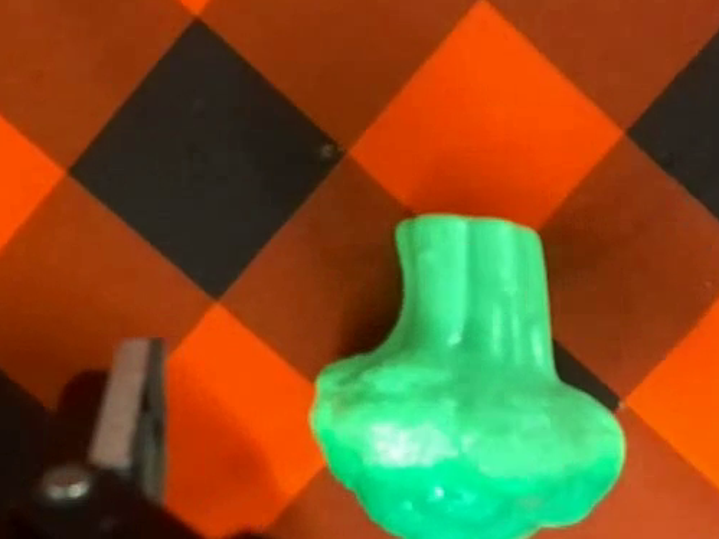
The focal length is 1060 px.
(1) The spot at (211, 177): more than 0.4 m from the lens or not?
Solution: No.
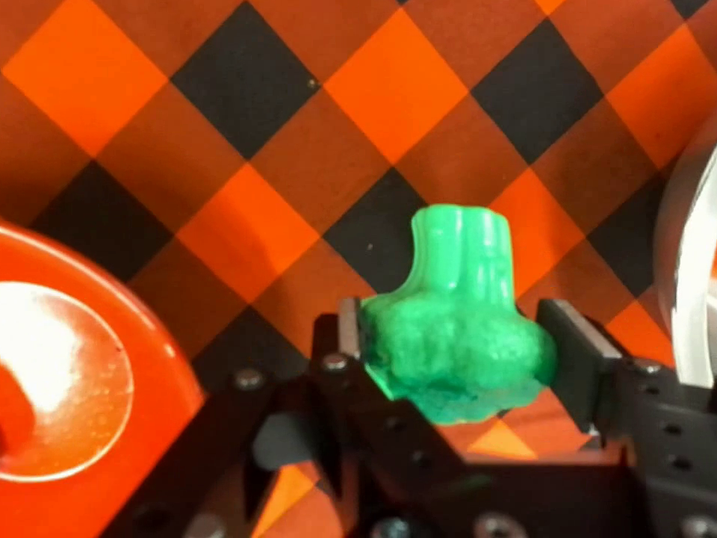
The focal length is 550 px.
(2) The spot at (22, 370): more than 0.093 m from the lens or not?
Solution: Yes.
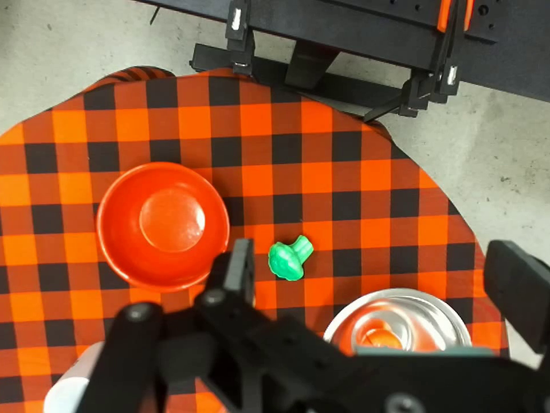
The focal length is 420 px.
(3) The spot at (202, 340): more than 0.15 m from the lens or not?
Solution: No.
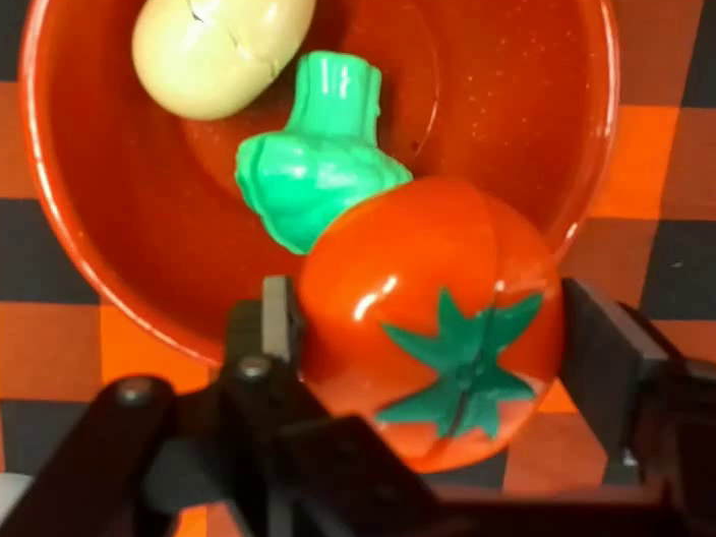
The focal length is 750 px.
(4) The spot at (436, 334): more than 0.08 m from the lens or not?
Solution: Yes.
